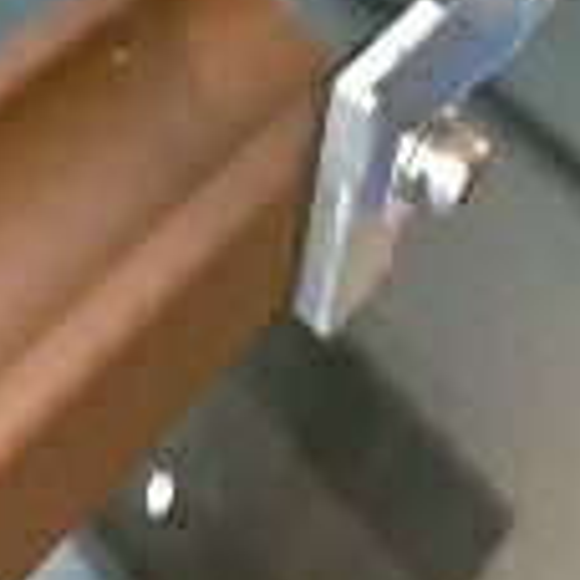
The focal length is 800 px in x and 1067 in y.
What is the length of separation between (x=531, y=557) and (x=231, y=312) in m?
0.21

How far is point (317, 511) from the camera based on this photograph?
297mm

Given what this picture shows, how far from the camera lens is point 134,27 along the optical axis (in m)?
0.14

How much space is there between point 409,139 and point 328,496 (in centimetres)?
19.5

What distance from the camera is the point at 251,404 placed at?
31.0 cm

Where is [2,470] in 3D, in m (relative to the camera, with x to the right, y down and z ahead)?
(-0.036, 0.017, 0.095)

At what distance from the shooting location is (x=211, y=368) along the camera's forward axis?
126mm

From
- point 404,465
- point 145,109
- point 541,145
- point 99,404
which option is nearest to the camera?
point 99,404

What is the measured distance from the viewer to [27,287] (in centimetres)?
11.9

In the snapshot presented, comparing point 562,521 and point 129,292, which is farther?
point 562,521

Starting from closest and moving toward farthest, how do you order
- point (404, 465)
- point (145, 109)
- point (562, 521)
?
point (145, 109), point (404, 465), point (562, 521)

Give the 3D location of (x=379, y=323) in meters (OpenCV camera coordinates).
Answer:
(0.035, 0.010, 0.330)

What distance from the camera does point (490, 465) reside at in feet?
1.02

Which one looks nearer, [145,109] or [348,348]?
[145,109]

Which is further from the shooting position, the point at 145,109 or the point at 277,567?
the point at 277,567

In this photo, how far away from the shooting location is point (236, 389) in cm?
31.2

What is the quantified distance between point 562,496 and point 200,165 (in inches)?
8.54

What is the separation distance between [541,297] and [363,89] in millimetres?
242

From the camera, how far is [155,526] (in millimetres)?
293

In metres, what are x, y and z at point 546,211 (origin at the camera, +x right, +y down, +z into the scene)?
(0.104, -0.024, 0.348)

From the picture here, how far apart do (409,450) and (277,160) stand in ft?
0.56

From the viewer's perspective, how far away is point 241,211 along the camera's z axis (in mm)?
116

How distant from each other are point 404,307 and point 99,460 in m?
0.23
